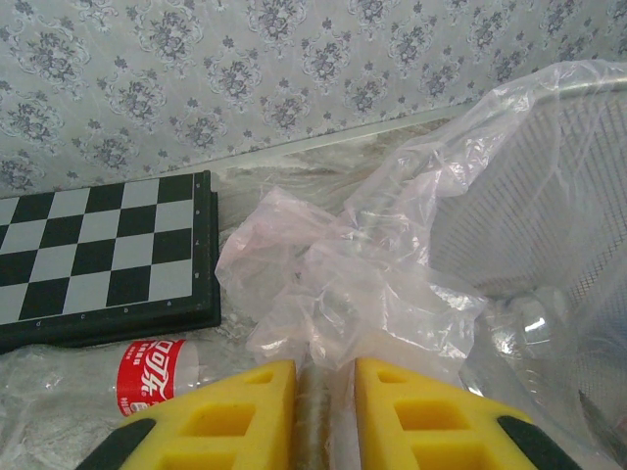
the spot at (289, 310) z distance from camera ... 9.4 centimeters.
the bag at (323, 284) to the spot at (65, 420) dist ... 36.5 centimeters.
Euclidean distance the spot at (328, 53) to the spot at (495, 178) ... 37.6 centimeters.
camera range to the bag at (323, 284) ... 9.4 centimeters.
the spot at (289, 310) / the spot at (566, 108) distance ... 13.2 centimeters.
distance camera to the spot at (566, 108) ... 14.5 centimeters.
the spot at (129, 311) depth (from camera) ... 35.4 centimeters.
camera-to-spot at (495, 178) distance ... 16.1 centimeters.
